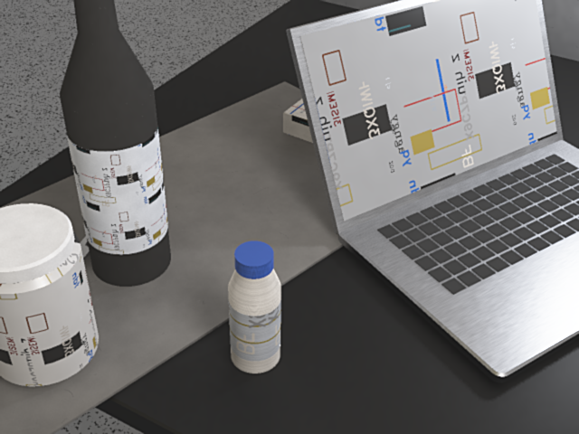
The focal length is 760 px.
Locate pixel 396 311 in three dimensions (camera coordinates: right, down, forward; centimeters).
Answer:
(9.8, 8.6, 69.2)

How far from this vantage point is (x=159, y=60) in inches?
112.14

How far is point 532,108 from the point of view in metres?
0.88

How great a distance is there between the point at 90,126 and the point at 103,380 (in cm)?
20.7

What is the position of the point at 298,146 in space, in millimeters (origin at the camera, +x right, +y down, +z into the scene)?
(11, -84, 904)

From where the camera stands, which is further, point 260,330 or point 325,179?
point 325,179

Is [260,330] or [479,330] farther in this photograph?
[479,330]

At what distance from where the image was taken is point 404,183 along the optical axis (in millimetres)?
792

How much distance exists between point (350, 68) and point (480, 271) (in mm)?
234

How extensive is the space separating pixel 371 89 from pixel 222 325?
0.28 meters

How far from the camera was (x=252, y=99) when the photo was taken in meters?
0.99

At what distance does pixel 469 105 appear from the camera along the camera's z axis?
827 millimetres

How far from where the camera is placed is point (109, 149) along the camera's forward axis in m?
0.61

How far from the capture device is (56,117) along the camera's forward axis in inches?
98.48

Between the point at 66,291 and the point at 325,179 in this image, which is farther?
the point at 325,179

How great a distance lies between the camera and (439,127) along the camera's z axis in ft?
2.65

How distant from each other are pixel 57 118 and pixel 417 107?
194.0 centimetres

